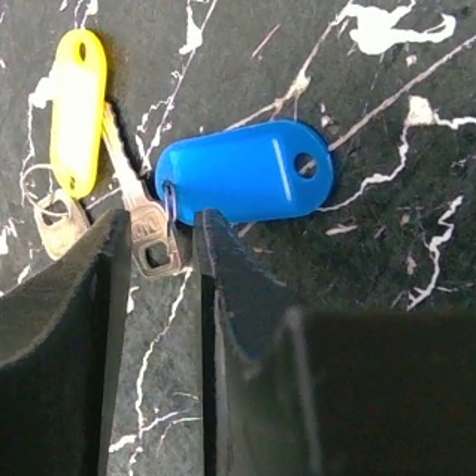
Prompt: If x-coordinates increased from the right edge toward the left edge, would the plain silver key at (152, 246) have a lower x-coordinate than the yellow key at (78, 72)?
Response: Yes

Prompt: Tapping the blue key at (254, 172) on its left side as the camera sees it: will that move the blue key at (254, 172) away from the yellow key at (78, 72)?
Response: Yes

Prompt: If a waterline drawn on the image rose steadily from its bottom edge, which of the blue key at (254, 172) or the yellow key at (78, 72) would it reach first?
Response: The blue key

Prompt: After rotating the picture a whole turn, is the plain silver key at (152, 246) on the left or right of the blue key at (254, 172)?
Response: Left

